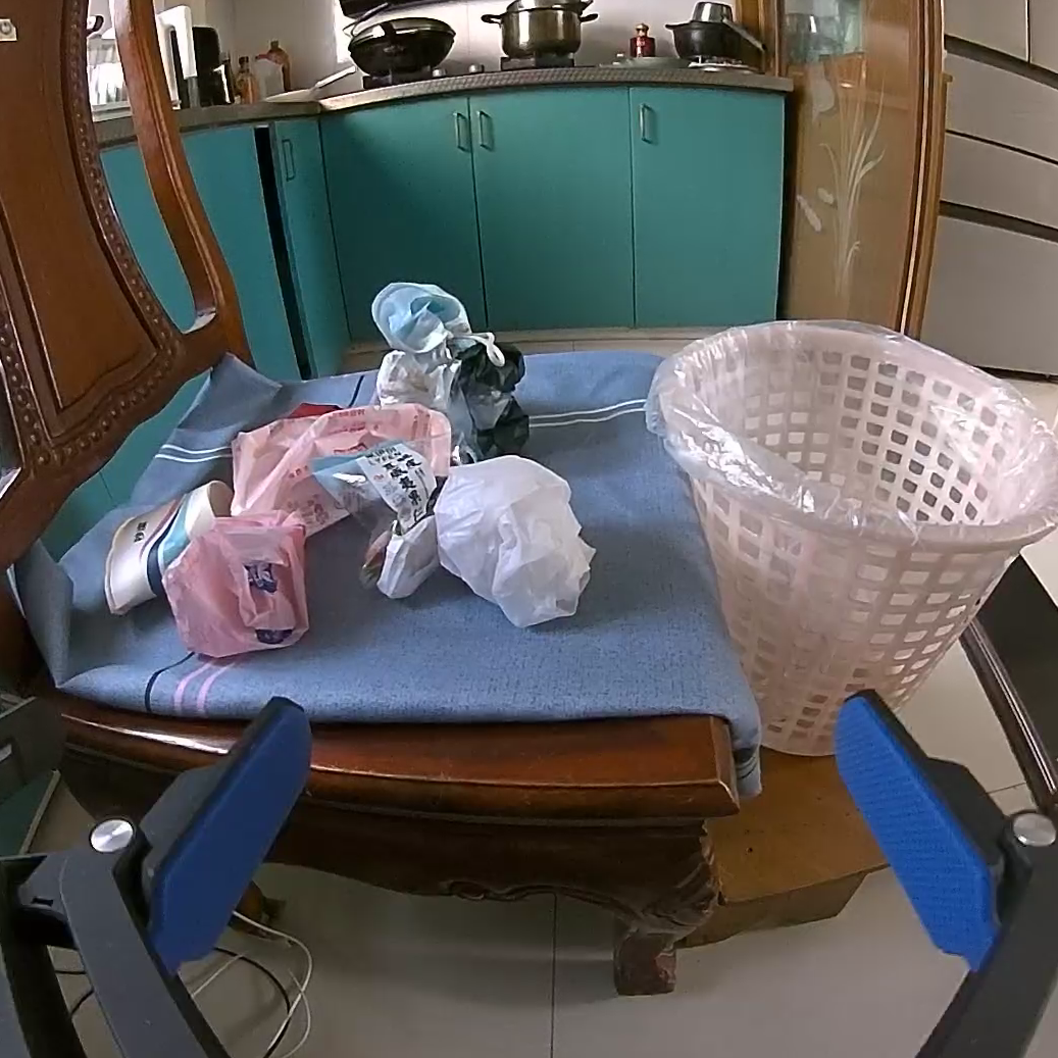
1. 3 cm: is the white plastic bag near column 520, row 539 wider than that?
yes
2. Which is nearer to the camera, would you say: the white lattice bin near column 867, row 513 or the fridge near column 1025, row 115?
the white lattice bin
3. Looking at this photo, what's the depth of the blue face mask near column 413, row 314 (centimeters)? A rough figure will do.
40 cm
